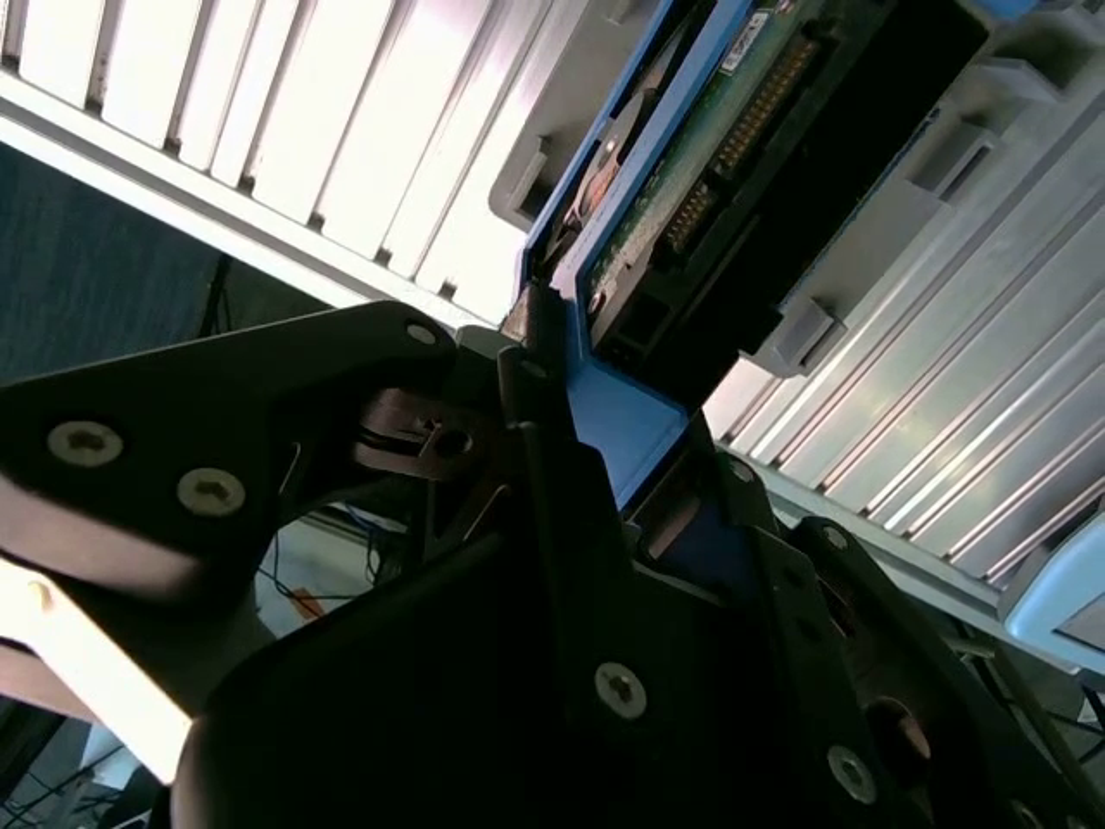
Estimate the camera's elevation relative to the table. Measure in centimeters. 37cm
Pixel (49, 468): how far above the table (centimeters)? 32cm
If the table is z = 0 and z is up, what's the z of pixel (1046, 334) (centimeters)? 0cm
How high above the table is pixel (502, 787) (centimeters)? 34cm
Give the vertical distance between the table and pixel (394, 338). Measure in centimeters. 27cm
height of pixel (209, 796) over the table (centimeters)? 34cm
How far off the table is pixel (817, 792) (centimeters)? 33cm
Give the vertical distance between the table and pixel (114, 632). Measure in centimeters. 33cm
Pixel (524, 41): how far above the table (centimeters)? 0cm
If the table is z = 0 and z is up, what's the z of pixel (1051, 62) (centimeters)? 3cm
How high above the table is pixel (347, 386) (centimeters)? 29cm
